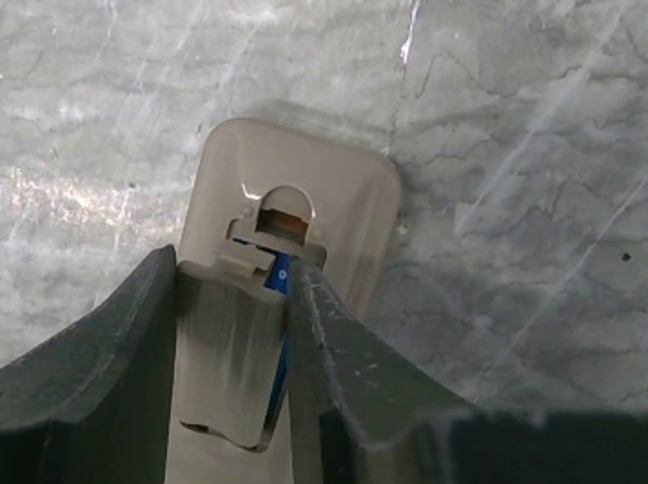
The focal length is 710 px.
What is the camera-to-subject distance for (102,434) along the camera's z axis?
75 millimetres

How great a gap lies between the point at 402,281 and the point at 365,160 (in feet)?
0.124

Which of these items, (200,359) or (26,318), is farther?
(26,318)

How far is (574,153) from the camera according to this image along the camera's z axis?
176 mm

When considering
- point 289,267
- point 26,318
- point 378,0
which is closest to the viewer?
point 289,267

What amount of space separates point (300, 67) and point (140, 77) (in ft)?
0.141

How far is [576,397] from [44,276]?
148 millimetres

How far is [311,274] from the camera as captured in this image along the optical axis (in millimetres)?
133

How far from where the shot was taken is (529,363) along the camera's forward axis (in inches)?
7.48

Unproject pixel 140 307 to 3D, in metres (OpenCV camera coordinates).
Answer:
(-0.029, 0.010, 0.111)

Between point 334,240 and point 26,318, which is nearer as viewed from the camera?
point 334,240

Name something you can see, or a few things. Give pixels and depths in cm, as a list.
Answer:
- remote control [300, 171]: 16.5 cm

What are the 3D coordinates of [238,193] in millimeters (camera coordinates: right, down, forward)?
(-20, -12, 165)

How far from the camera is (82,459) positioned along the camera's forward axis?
6.6 centimetres

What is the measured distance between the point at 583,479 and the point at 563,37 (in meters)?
0.155

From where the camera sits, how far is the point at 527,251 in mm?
183

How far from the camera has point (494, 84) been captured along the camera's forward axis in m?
0.174

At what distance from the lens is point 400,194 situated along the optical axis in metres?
0.171
